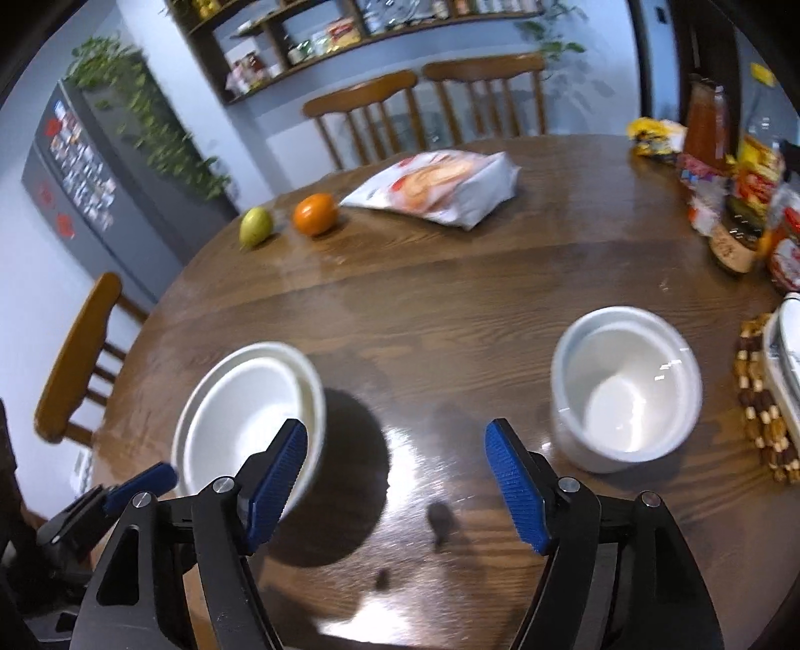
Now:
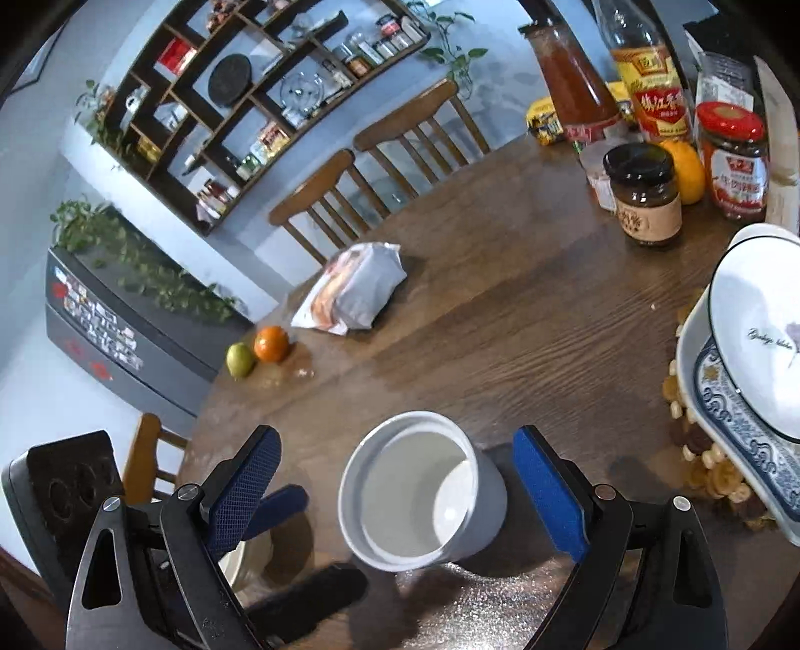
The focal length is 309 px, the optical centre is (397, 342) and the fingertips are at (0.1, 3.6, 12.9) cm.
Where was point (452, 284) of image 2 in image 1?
[566, 223]
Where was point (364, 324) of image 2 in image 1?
[467, 223]
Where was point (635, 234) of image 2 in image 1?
[722, 258]
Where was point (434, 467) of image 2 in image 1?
[590, 374]
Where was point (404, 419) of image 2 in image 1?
[618, 311]
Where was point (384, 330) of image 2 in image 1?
[484, 238]
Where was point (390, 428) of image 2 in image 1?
[601, 316]
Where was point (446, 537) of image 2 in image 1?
[606, 442]
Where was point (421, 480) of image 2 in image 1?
[575, 381]
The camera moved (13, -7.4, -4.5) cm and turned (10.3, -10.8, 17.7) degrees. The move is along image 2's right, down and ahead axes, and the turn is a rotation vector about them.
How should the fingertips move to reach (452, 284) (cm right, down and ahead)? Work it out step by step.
Match in image 1: (566, 223)
Lens distortion: too large to triangulate
Depth by eye ≈ 30.8 cm
Right of the camera ≈ 5.6 cm
Down from the camera ≈ -5.9 cm
From the fingertips = (right, down, depth) - fingertips = (5.6, -5.9, 30.8) - (0.1, 3.6, 12.9) = (5.5, -9.5, 17.9) cm
Between the fingers? no
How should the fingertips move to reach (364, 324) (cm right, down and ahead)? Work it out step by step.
Match in image 1: (467, 223)
Lens distortion: small
With the camera's turn undone = (467, 223) rotated by (-10.3, 10.8, -17.7) degrees = (493, 254)
Disparity in x = 493 - 364 = 129 px
Pixels from centre = 493 - 397 = 96 px
Depth = (focal length · move right - pixels from centre · move ahead) / disparity = (309 · 13 - 96 · (-4.5)) / 129 = (4017 - (-432)) / 129 = 4449 / 129 = 34.5 cm
Right of the camera = (x - centre x) · depth / focal length = (364 - 397) · 34.5 / 309 = -3.7 cm
Down from the camera = (y - centre y) · depth / focal length = (324 - 342) · 34.5 / 309 = -2.0 cm
From the fingertips = (right, down, depth) - fingertips = (-3.7, -2.0, 34.5) - (0.1, 3.6, 12.9) = (-3.8, -5.6, 21.6) cm
Between the fingers? no
